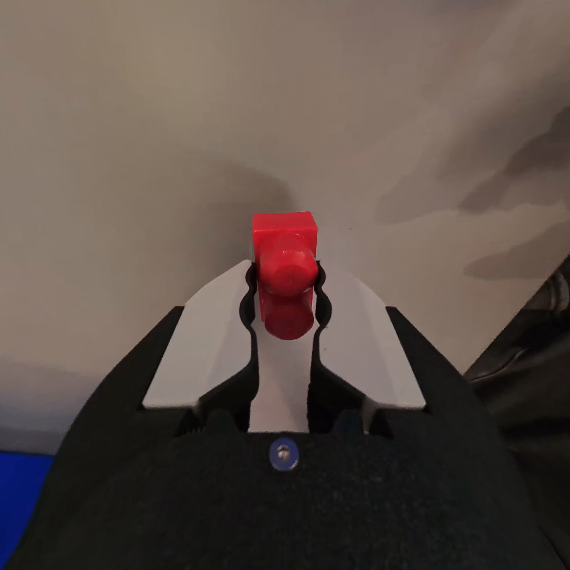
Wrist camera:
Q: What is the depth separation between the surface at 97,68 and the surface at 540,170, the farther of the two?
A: 2.0 inches
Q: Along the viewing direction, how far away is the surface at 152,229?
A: 5.9 inches
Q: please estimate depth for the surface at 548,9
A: 5.2 inches
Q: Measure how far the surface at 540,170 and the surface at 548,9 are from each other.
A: 3.4 inches
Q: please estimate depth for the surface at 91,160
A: 5.2 inches
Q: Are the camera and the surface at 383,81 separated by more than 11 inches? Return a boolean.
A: False
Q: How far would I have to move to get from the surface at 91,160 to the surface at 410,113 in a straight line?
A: 7.1 inches
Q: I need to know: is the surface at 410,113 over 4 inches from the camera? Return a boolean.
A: True
